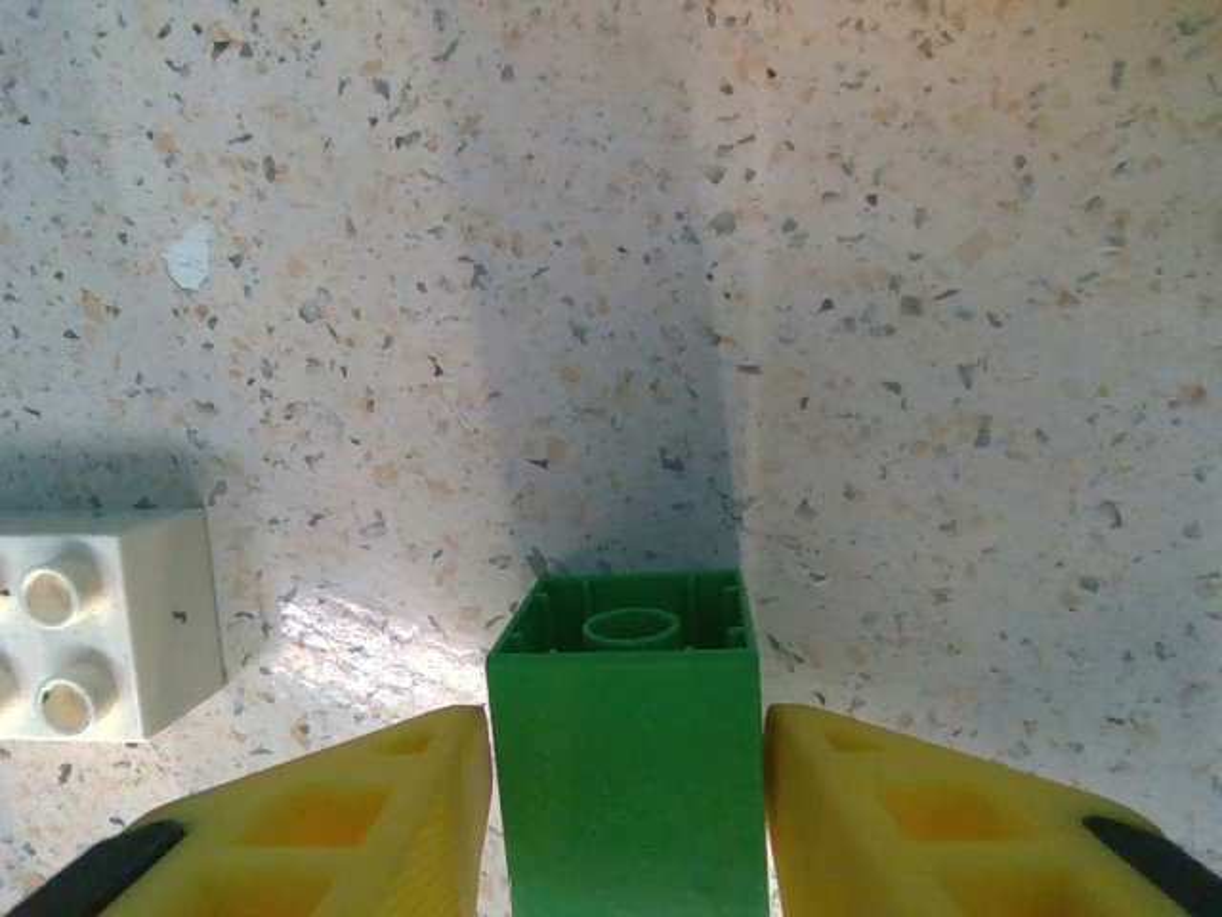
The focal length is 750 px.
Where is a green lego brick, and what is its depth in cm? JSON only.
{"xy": [621, 677], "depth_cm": 8.5}
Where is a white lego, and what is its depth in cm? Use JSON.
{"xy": [107, 602], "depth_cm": 10.5}
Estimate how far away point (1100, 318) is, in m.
0.103
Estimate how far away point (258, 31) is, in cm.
11.0
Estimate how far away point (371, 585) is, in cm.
12.1
